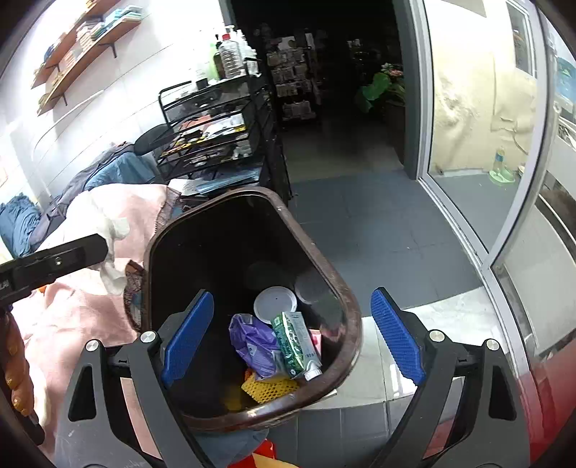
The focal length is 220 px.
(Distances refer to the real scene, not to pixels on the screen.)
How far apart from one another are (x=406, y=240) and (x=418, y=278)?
235 millimetres

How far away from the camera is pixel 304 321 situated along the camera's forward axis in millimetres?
415

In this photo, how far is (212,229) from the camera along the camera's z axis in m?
0.349

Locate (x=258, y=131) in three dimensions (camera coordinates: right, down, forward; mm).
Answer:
(-111, -328, 664)

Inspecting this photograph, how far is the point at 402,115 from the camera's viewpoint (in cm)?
136.9

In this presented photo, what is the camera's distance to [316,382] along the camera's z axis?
0.128m

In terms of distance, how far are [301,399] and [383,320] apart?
0.086 metres

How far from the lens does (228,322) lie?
0.424 metres

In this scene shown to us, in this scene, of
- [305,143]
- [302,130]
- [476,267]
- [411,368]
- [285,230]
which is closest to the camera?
[411,368]

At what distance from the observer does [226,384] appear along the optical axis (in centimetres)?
29.6

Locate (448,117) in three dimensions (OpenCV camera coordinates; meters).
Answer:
(0.967, -0.710, 0.977)

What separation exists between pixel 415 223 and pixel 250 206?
1.027m

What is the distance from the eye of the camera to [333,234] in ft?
3.741

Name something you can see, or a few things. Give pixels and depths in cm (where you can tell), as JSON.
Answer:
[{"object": "green milk carton", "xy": [295, 342], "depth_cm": 34.1}, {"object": "yellow foam net", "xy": [268, 389]}, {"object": "tissue", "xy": [112, 230], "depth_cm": 11.9}, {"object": "white lid", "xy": [275, 304], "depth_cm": 45.5}, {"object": "purple bag", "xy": [252, 342], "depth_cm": 35.9}]

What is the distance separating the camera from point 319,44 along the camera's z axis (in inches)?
96.26

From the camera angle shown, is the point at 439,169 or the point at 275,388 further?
the point at 439,169

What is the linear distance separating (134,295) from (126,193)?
0.269 m

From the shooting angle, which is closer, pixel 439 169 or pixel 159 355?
pixel 159 355
